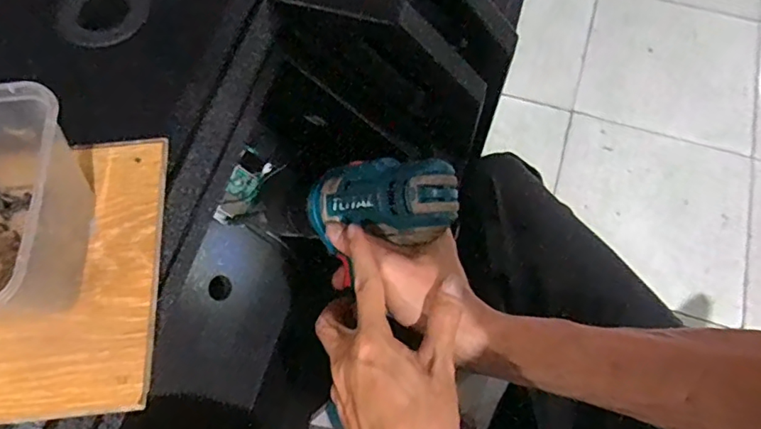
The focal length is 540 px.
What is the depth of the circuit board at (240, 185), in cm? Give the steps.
Edge pixels: (254, 149), (223, 224)
Real size ≈ 8.3 cm
Size in the image = √((254 - 223)² + (224 - 149)²) = 81 px
Distance = focal length · real size / size in the image = 540 · 8.3 / 81 = 55.3 cm
